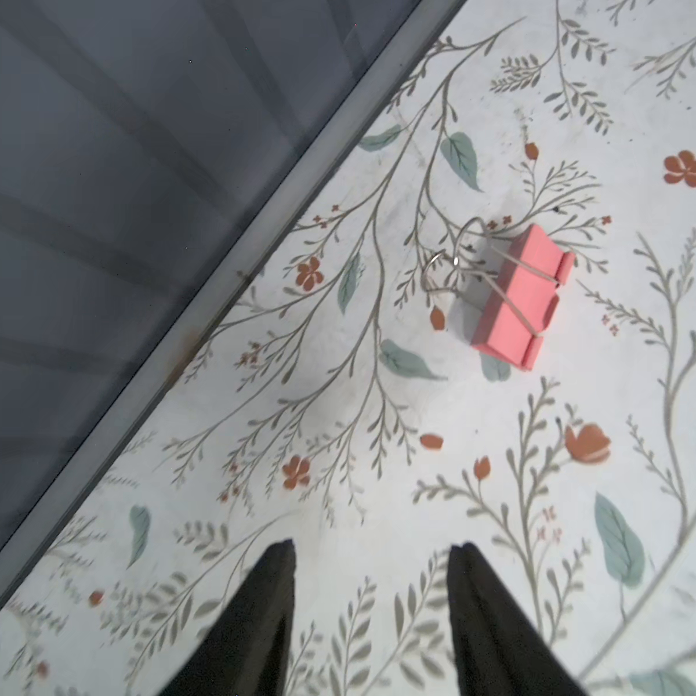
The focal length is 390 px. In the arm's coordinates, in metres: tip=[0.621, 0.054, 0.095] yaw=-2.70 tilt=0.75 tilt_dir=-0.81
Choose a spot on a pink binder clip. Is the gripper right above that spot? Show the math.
Pink binder clip: at (517, 312)
Where the gripper would land: (427, 512)
Gap right in the picture ~ 0.040 m
Gap up in the picture ~ 0.074 m
Picture right, in the arm's axes = (cos(yaw), sin(yaw)) = (cos(-2.70), sin(-2.70)) = (-0.904, -0.427)
Picture up, in the arm's axes = (-sin(yaw), cos(yaw)) = (0.427, -0.904)
Move = gap right * picture right + gap up * picture up = 0.040 * (-0.904, -0.427) + 0.074 * (0.427, -0.904) = (-0.005, -0.084) m
Goal = tip + move = (0.621, 0.054) + (-0.005, -0.084) = (0.616, -0.030) m
Length of the move = sqrt((-0.005)**2 + (-0.084)**2) = 0.084 m
Lined up (within 0.02 m)? 0.084 >= 0.02, so no
